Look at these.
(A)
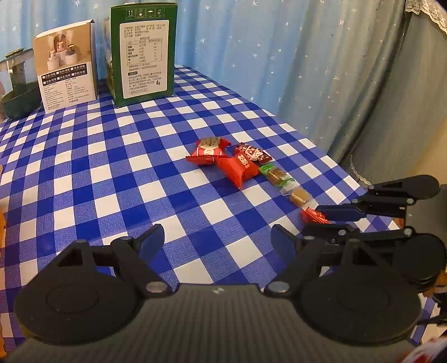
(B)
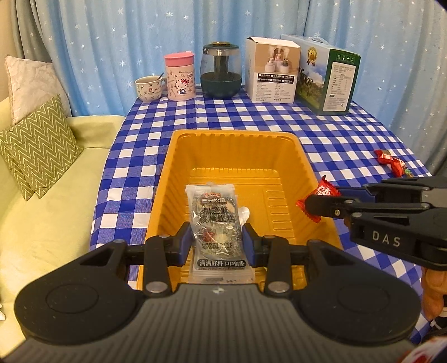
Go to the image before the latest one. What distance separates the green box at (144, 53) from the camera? approximately 32.0 centimetres
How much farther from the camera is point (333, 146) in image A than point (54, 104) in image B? 37.6 centimetres
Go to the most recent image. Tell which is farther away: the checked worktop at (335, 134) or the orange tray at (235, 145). the checked worktop
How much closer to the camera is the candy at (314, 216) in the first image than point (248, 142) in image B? 14.3 centimetres
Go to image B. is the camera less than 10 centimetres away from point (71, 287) yes
